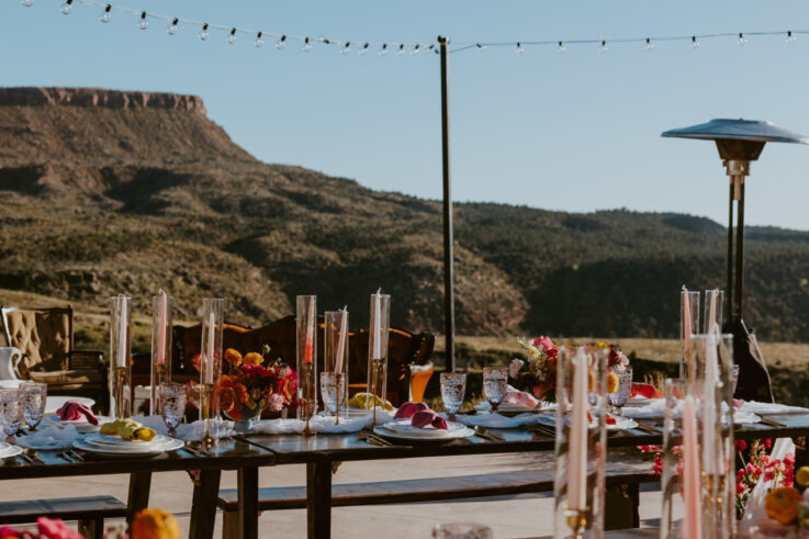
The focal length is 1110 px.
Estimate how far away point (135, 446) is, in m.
2.74
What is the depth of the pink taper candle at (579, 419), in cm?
120.2
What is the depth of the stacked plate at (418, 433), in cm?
302.3
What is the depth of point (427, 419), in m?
3.08
